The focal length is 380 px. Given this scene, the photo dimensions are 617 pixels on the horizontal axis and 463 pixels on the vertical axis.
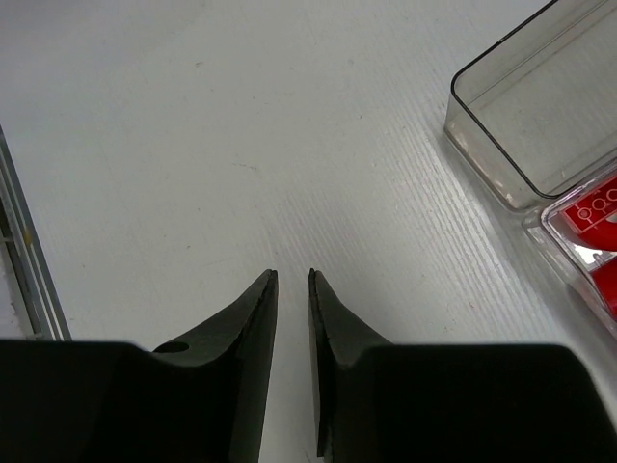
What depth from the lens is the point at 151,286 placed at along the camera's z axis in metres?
0.30

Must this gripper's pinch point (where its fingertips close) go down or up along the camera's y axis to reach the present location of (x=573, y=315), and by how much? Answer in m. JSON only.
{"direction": "down", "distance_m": 0.030}

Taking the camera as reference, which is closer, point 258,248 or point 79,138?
point 258,248

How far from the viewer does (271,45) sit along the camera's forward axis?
0.920 ft

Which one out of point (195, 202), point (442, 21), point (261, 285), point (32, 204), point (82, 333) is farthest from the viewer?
point (32, 204)

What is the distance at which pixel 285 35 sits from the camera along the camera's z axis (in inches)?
10.93

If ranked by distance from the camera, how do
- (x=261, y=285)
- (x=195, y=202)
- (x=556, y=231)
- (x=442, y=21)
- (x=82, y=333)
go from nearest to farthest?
(x=261, y=285)
(x=556, y=231)
(x=442, y=21)
(x=195, y=202)
(x=82, y=333)

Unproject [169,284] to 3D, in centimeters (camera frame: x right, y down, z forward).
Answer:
(-10.9, 3.6, 29.3)

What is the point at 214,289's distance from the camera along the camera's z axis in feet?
0.93

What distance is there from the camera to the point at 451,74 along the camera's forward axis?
0.24 m

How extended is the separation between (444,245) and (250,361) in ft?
0.62

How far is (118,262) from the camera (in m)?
0.31

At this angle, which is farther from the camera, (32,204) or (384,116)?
(32,204)

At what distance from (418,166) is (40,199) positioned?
0.32m

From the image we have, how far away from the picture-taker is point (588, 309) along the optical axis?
0.711ft

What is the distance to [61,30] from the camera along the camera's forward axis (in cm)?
33.8

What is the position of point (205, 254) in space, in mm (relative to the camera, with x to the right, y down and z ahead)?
(-78, 13, 286)

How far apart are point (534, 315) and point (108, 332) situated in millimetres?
312

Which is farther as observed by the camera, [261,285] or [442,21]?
[442,21]

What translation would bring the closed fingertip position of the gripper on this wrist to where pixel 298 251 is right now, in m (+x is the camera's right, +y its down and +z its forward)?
(-0.001, -0.007, 0.117)

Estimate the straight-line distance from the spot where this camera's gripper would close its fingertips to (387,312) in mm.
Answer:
118

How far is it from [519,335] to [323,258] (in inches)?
5.11

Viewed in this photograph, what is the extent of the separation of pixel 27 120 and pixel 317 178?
0.932 ft

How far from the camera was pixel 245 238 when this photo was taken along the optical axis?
0.28 meters

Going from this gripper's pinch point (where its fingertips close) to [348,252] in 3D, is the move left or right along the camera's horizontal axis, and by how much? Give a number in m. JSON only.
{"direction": "right", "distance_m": 0.033}

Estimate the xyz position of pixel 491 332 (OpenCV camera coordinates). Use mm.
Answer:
(112, 58, 230)
